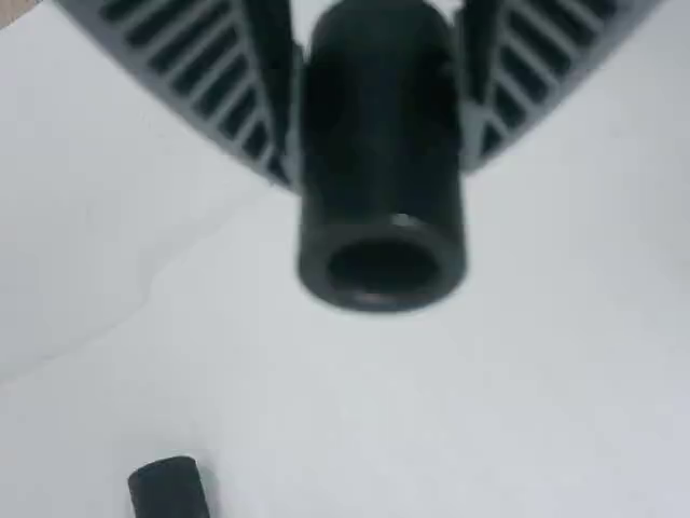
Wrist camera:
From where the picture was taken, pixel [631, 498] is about 0.321 metres away.
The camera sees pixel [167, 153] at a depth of 0.242 metres.
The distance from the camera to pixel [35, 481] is 0.261 metres.
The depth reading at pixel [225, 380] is 0.268 metres.
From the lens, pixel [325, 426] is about 0.282 metres away.
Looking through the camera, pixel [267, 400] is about 0.275 metres away.
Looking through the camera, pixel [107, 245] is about 0.245 metres away.
